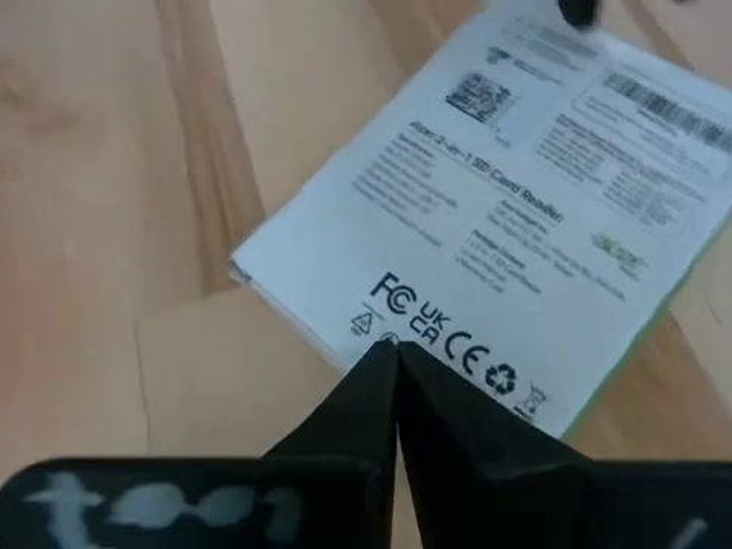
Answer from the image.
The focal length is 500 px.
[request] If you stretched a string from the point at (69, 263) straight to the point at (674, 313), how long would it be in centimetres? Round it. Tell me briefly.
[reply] About 18 centimeters.
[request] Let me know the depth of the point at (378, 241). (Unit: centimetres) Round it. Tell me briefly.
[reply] Somewhere near 14 centimeters.
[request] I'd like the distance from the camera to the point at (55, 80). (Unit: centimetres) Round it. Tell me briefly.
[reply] It's about 19 centimeters away.
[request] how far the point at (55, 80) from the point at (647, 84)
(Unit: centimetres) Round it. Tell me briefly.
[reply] About 21 centimeters apart.
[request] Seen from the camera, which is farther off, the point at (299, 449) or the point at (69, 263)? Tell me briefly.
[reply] I'd go with the point at (69, 263).
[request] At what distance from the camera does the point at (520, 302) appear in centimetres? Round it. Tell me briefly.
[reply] It's 13 centimeters away.
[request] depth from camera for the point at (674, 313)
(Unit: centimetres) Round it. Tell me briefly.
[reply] Approximately 13 centimeters.
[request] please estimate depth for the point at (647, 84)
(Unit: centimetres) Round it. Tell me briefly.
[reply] That's 15 centimeters.
